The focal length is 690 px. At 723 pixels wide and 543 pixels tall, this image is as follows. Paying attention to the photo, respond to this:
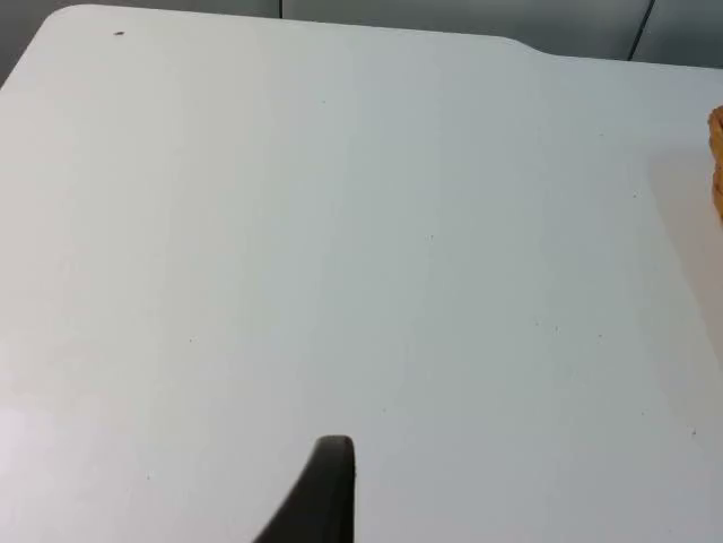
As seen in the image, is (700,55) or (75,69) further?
(700,55)

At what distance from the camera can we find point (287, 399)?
0.45m

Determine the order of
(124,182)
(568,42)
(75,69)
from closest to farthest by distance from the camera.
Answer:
(124,182) < (75,69) < (568,42)

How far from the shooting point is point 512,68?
718 mm

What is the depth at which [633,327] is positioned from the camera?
1.654ft

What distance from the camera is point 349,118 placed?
2.117 feet

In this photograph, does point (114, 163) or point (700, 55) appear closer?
point (114, 163)

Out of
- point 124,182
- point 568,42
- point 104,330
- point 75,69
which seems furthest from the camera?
point 568,42

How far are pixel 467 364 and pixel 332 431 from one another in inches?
4.15

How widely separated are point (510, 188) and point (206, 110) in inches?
11.14

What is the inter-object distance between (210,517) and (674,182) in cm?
47.6

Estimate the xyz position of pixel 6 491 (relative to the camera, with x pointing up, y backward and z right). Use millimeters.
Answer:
(-117, -393, -202)

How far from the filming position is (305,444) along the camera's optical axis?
426 mm

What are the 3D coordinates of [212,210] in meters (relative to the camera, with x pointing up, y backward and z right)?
(0.058, -0.552, -0.122)

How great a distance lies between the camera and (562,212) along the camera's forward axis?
1.904 ft

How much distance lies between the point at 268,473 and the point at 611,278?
29.9 cm

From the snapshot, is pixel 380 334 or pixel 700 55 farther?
pixel 700 55

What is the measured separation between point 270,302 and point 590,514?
25.0 centimetres

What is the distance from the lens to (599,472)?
42.8 centimetres

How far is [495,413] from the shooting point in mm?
450

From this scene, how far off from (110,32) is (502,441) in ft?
1.84

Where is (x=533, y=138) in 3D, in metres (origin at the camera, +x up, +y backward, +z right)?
(0.135, -0.644, 0.155)

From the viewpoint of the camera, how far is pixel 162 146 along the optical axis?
1.960ft
